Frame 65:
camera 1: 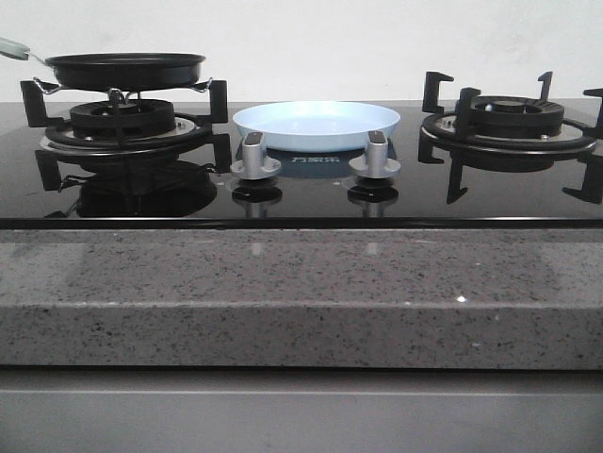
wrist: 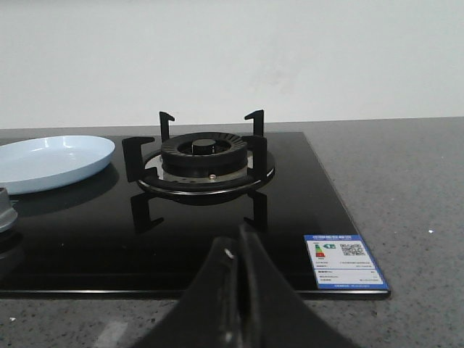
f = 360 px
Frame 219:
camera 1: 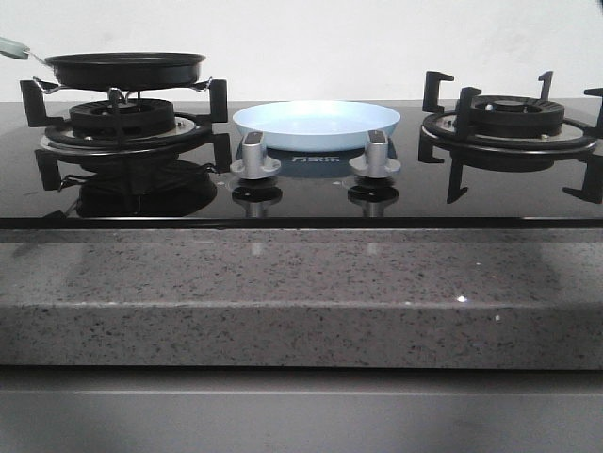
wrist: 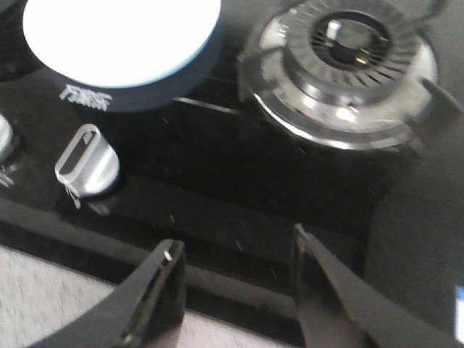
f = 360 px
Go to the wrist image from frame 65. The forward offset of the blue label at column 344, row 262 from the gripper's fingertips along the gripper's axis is 12.5 cm.
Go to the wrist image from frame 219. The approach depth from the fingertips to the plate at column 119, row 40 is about 26.9 cm.
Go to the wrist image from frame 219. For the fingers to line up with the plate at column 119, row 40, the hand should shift 11.2 cm to the left.
